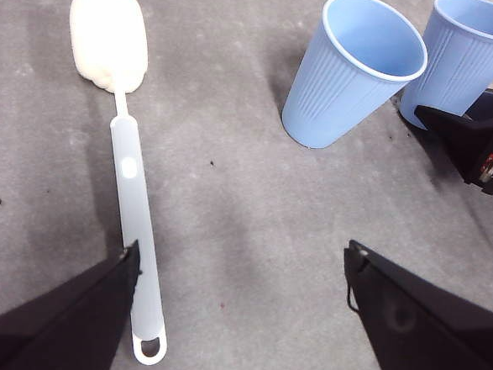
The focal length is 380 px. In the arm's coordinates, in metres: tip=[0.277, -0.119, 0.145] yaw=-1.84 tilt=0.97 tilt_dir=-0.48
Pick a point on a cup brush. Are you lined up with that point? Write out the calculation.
Cup brush: at (128, 187)
Where the gripper would land if lowered straight down: (182, 333)
Offset right in the image: about -0.047 m
Offset up in the image: about 0.084 m
Image right, in the arm's axes = (cos(yaw), sin(yaw)) = (cos(-1.84), sin(-1.84)) = (-0.266, -0.964)
Image up, in the arm's axes = (-sin(yaw), cos(yaw)) = (0.964, -0.266)
Move = offset right * image right + offset up * image up = -0.047 * (-0.266, -0.964) + 0.084 * (0.964, -0.266) = (0.093, 0.023) m
New position = tip + move = (0.277, -0.119) + (0.093, 0.023) = (0.370, -0.096) m
Distance to move = sqrt(0.093^2 + 0.023^2) = 0.096 m
Lined up (within 0.02 m)? 0.096 >= 0.02, so no
